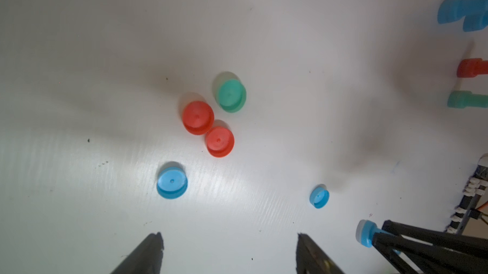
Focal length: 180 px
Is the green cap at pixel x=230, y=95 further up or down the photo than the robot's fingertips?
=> up
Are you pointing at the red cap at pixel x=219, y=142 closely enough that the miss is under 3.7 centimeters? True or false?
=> true
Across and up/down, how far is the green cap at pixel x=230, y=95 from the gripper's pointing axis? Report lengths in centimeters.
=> 0.2 centimeters to the right, 5.1 centimeters up
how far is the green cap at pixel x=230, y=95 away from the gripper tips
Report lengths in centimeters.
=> approximately 10.9 centimeters
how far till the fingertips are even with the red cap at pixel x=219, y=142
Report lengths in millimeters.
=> approximately 85 millimeters
